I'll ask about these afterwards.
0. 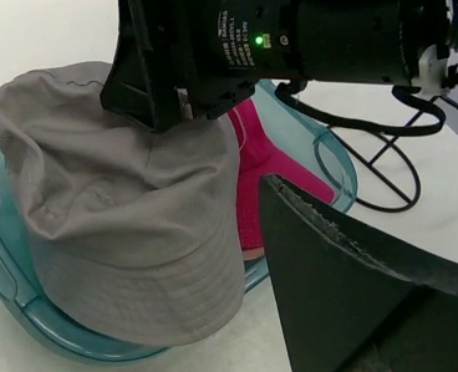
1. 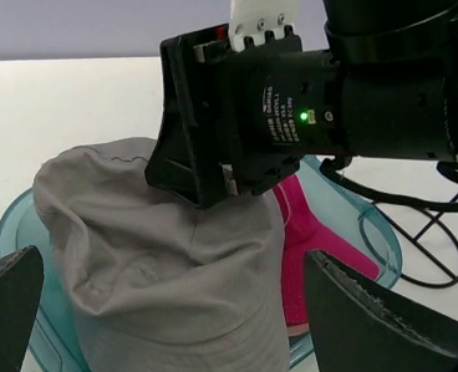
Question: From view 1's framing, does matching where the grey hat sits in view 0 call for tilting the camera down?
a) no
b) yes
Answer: b

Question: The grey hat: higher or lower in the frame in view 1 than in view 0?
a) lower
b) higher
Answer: a

